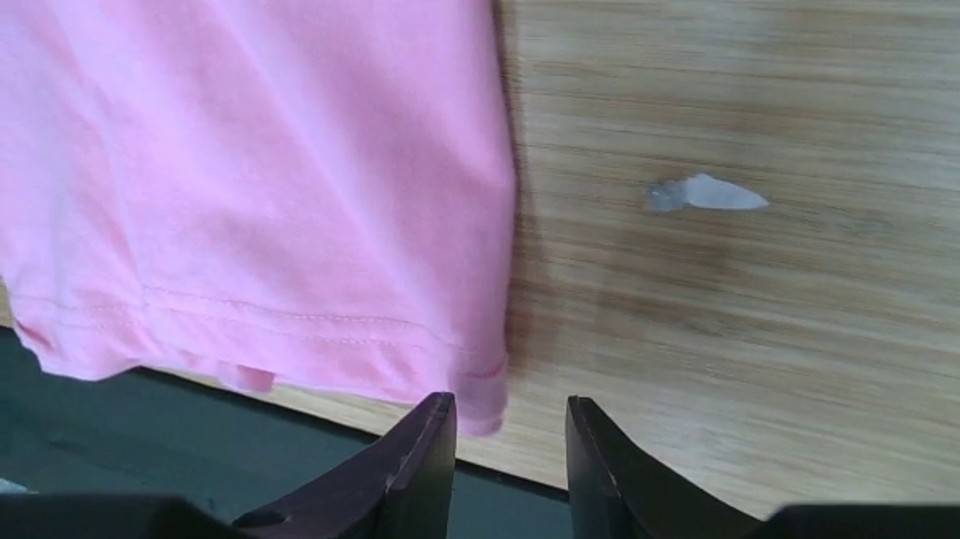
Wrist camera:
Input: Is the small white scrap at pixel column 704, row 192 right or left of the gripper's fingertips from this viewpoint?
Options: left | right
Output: right
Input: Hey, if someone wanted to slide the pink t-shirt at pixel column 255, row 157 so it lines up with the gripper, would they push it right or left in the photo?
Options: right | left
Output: right
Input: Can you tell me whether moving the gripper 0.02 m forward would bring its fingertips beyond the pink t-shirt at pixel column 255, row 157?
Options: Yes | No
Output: No
